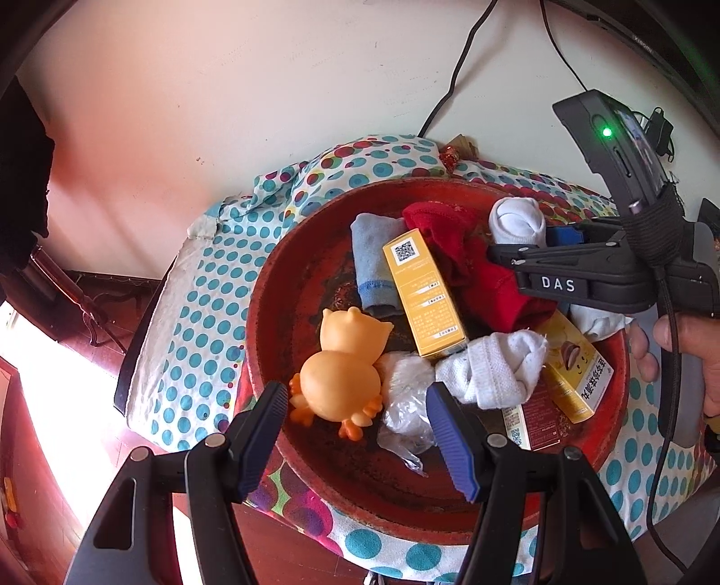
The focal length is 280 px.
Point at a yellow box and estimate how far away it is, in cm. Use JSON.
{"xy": [423, 293], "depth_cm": 17.0}
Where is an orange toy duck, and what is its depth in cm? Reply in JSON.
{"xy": [342, 369], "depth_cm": 16.0}
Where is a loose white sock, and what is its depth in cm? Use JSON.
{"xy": [493, 367], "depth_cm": 13.7}
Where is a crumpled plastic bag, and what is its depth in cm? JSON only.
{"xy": [405, 401], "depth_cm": 15.6}
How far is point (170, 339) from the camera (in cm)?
39.3
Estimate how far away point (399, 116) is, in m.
0.342
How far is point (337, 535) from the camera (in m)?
0.140
